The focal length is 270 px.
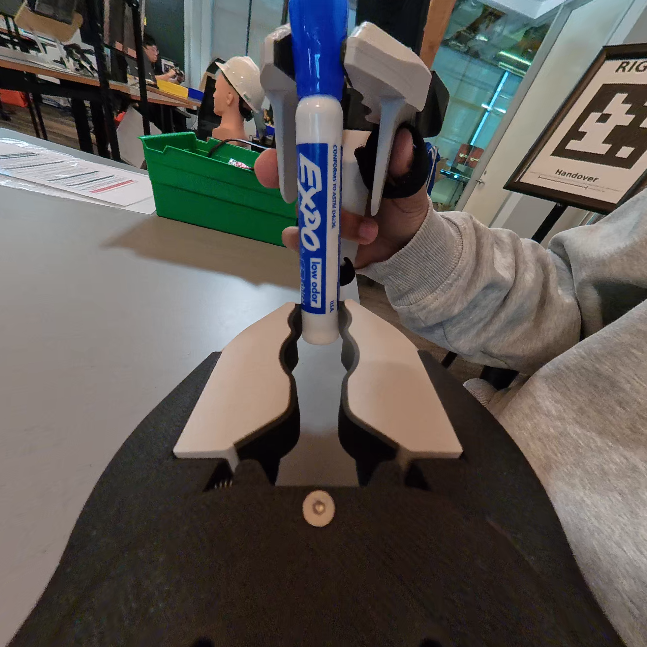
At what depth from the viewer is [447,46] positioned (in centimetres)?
449.7

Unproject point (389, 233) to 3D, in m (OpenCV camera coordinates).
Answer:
(0.051, -0.069, 0.209)

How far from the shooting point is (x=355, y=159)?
16.3 centimetres

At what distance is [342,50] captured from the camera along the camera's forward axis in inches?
3.28

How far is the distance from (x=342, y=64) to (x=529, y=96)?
4107mm

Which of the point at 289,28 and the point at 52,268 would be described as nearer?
the point at 289,28

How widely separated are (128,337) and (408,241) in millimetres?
241

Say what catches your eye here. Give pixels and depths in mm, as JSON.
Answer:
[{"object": "grey sleeve", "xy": [472, 280], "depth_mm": 250}, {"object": "green bin", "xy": [210, 188], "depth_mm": 396}, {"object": "grey table", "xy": [87, 315], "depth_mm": 228}]

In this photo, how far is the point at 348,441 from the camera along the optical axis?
0.074 meters

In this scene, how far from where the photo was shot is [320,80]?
0.086 meters

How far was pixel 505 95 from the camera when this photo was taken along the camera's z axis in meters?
4.252

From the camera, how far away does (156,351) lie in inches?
8.59

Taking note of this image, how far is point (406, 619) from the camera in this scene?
0.126ft

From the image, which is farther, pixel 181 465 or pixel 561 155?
pixel 561 155

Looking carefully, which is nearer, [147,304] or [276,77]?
[276,77]

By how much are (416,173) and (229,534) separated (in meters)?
0.163

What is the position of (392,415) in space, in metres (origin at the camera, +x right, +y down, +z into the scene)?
(0.018, 0.024, 0.072)

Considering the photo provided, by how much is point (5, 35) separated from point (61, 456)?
4.577m
